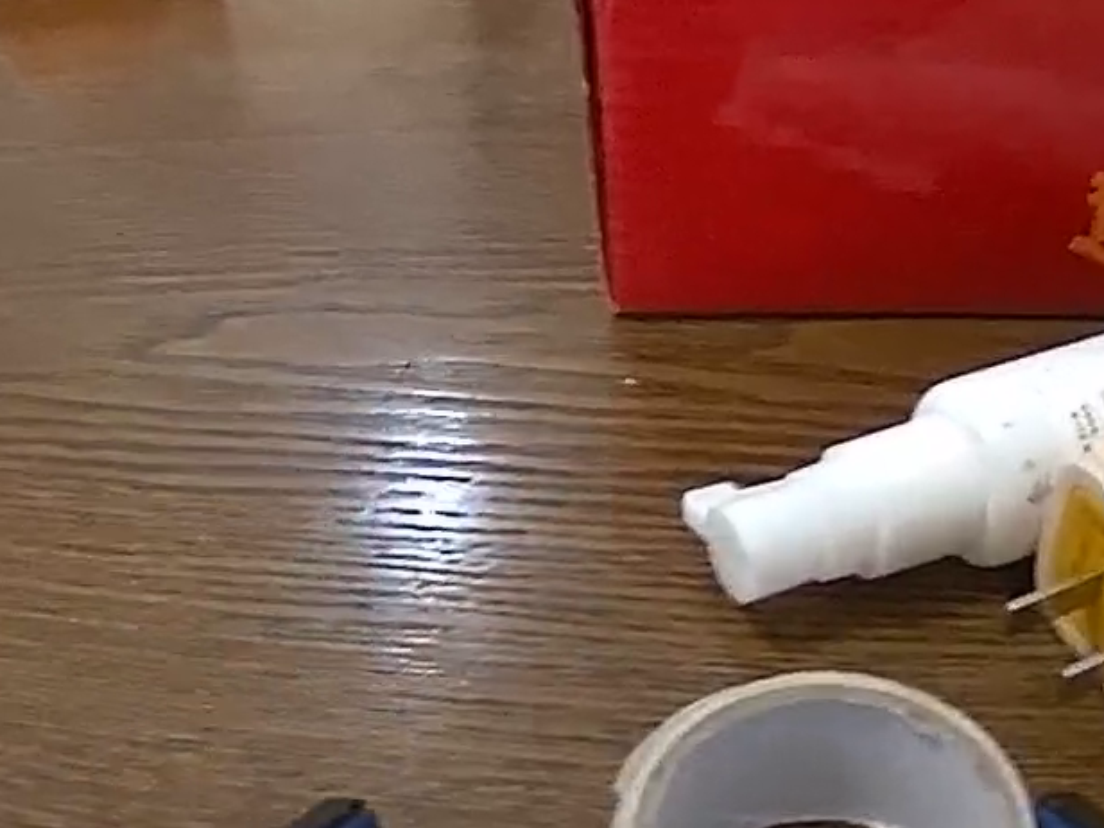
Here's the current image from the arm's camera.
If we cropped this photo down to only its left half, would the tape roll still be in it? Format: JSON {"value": "no"}
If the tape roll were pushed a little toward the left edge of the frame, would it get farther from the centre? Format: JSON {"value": "no"}
